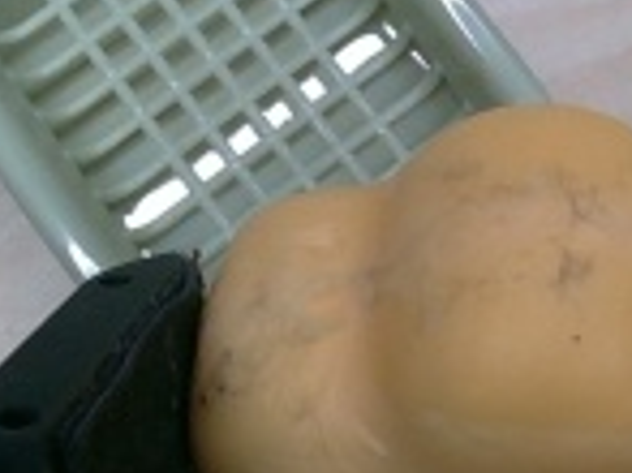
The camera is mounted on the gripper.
Query: Range to the spot at pixel x=122, y=457? Give it in cm. Just the number.
Result: 7.8
Query: Estimate the distance between the camera and the spot at pixel x=88, y=53. Give it in cm. Just the number.
Result: 19.8
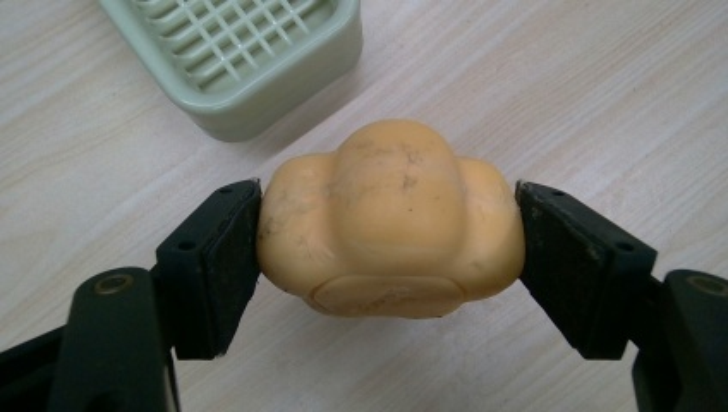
Query: Range to the orange soap bar at x=390, y=225? Give it in cm. Just the number.
Result: 7.0
Query: Estimate the distance between the camera and the spot at pixel x=79, y=90. Give it in cm. Just the number.
Result: 16.8
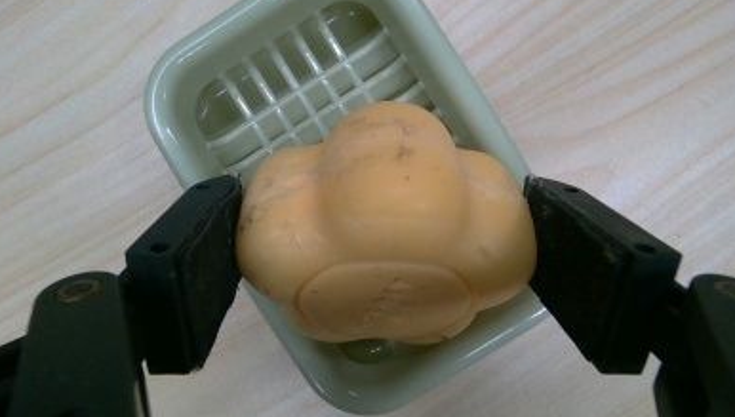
Query: Range to the orange lumpy soap bar at x=385, y=225? Give it in cm. Just the number.
Result: 7.0
Query: Estimate the distance between the camera and the spot at pixel x=198, y=358. Give it in cm. Just the number.
Result: 7.1
